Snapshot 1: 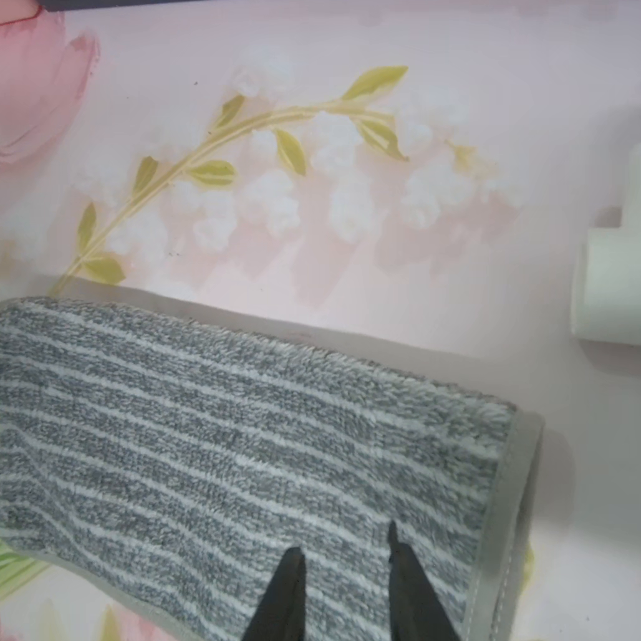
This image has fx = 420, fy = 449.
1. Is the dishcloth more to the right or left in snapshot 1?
Left
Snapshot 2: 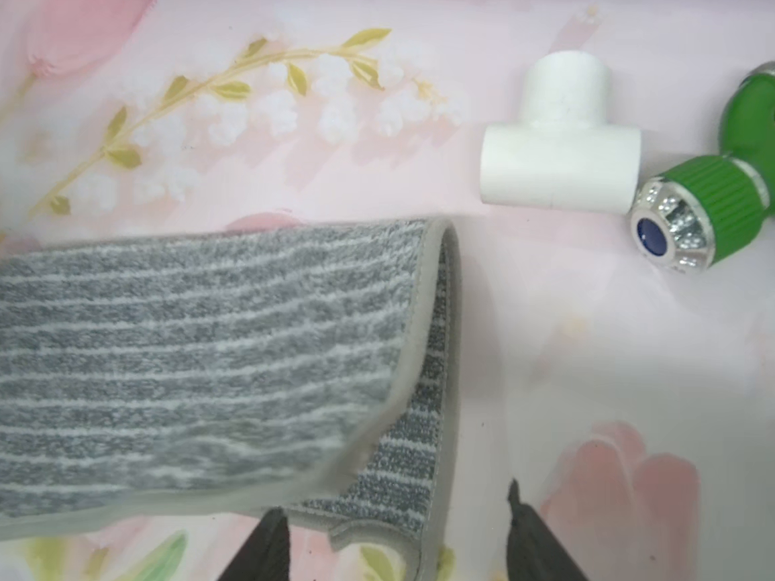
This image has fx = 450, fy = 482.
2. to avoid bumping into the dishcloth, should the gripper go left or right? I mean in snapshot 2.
Right
